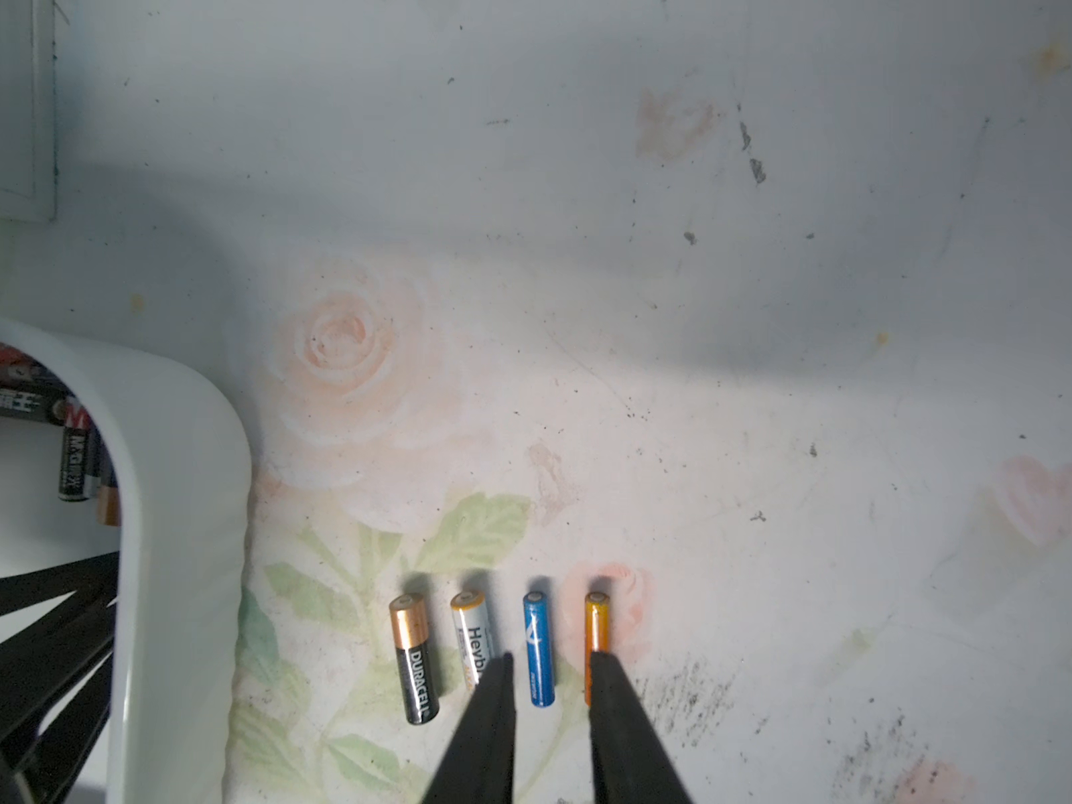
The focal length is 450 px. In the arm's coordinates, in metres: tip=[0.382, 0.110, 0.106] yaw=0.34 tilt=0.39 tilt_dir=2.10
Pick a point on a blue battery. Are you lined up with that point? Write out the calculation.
Blue battery: at (537, 601)
Where the gripper would land: (556, 523)
Gap right in the picture: about -0.007 m
Gap up in the picture: about -0.028 m
Picture right, in the arm's axes = (cos(yaw), sin(yaw)) = (cos(0.34), sin(0.34)) = (0.943, 0.333)
Picture up, in the arm's axes = (-sin(yaw), cos(yaw)) = (-0.333, 0.943)
Move = gap right * picture right + gap up * picture up = -0.007 * (0.943, 0.333) + (-0.028) * (-0.333, 0.943) = (0.003, -0.029) m
Target = tip + move = (0.382, 0.110) + (0.003, -0.029) = (0.385, 0.081) m
Distance to move = sqrt(0.003^2 + (-0.029)^2) = 0.029 m
Lined up (within 0.02 m)? 0.029 >= 0.02, so no
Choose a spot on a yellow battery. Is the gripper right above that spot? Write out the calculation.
Yellow battery: at (595, 601)
Where the gripper would land: (556, 523)
Gap right in the picture: about 0.017 m
Gap up in the picture: about -0.028 m
Picture right, in the arm's axes = (cos(yaw), sin(yaw)) = (cos(0.34), sin(0.34)) = (0.943, 0.333)
Picture up, in the arm's axes = (-sin(yaw), cos(yaw)) = (-0.333, 0.943)
Move = gap right * picture right + gap up * picture up = 0.017 * (0.943, 0.333) + (-0.028) * (-0.333, 0.943) = (0.025, -0.021) m
Target = tip + move = (0.382, 0.110) + (0.025, -0.021) = (0.407, 0.089) m
Distance to move = sqrt(0.025^2 + (-0.021)^2) = 0.033 m
Lined up (within 0.02 m)? 0.033 >= 0.02, so no
